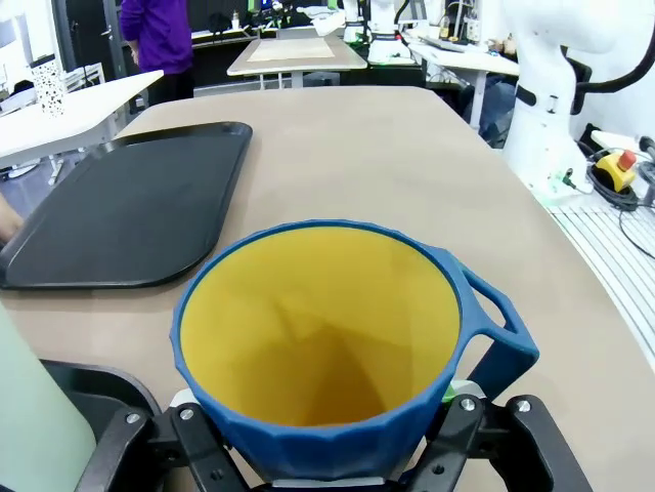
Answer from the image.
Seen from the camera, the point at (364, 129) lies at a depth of 51.2 cm.
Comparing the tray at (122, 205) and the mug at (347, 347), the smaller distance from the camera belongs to the mug.
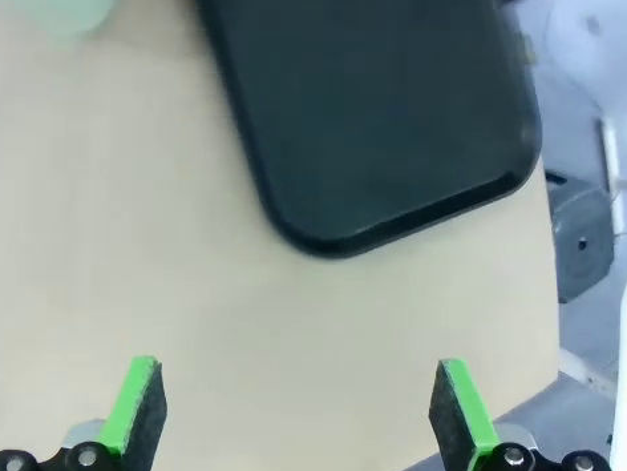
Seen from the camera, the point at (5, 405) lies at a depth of 30.5 cm.
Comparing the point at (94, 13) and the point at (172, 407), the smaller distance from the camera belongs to the point at (94, 13).
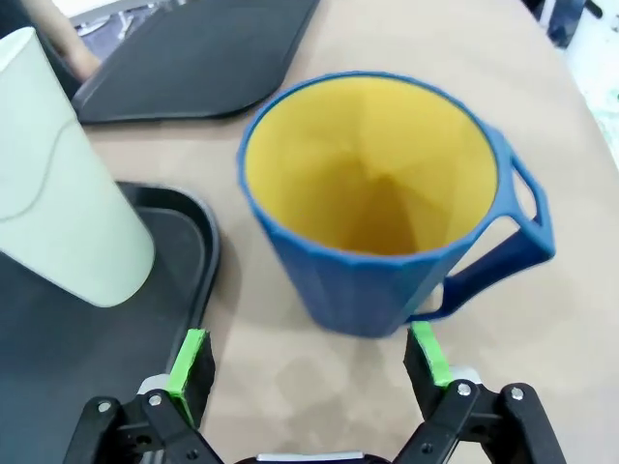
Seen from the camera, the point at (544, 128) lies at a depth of 25.8 cm.
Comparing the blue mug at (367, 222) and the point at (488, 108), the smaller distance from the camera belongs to the blue mug at (367, 222).
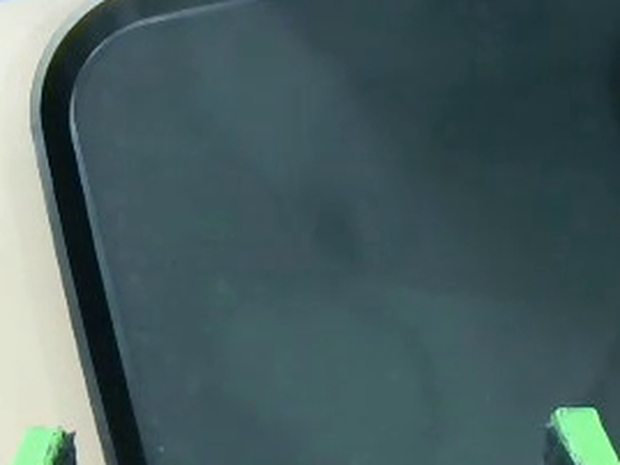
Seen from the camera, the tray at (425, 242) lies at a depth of 34.0 cm.
